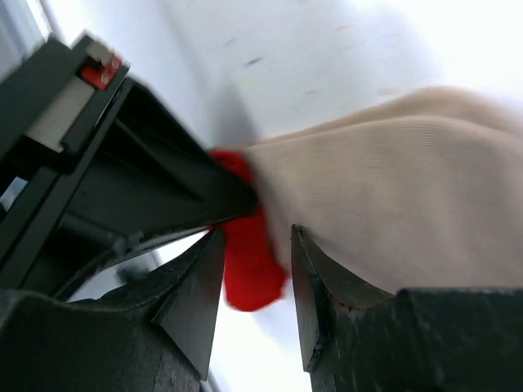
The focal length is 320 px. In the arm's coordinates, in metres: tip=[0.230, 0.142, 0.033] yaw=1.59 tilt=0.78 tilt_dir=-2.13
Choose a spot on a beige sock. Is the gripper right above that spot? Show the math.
Beige sock: at (392, 188)
Where the gripper would land: (289, 212)
Gap right in the image: about 0.049 m
Gap up in the image: about 0.029 m
Image right, in the arm's axes = (cos(yaw), sin(yaw)) = (cos(1.59), sin(1.59)) = (-0.019, 1.000)
Image up, in the arm's axes = (-sin(yaw), cos(yaw)) = (-1.000, -0.019)
Move = gap right * image right + gap up * image up = 0.049 * (-0.019, 1.000) + 0.029 * (-1.000, -0.019) = (-0.030, 0.048) m
New position = tip + move = (0.230, 0.142) + (-0.030, 0.048) = (0.200, 0.190) m
Distance to move = sqrt((-0.030)^2 + 0.048^2) = 0.057 m
Lined up (within 0.02 m)? 0.057 >= 0.02, so no
